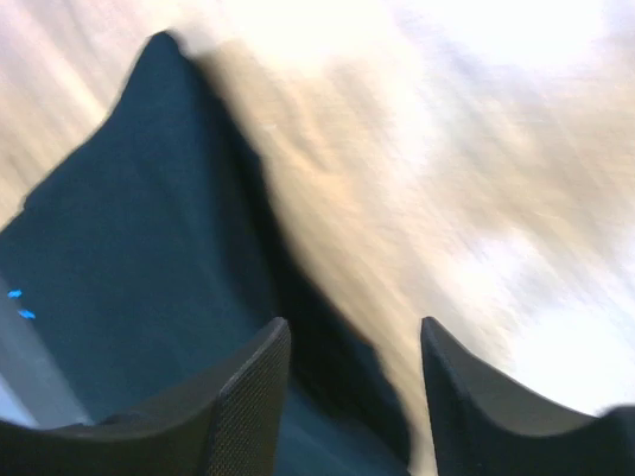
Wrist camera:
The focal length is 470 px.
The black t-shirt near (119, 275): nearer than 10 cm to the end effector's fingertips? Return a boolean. False
